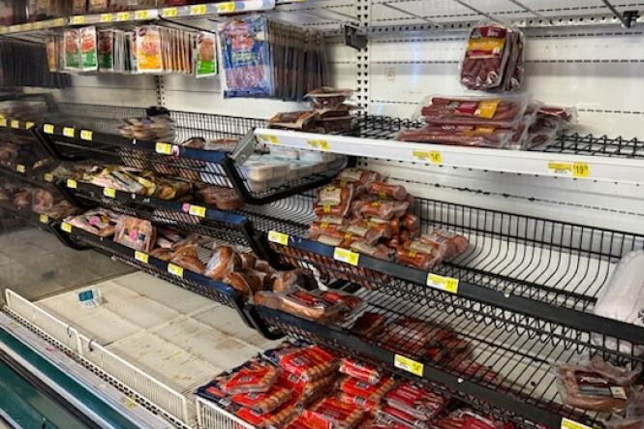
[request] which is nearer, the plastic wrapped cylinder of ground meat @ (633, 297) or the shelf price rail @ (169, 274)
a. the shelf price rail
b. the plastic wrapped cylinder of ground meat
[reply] b
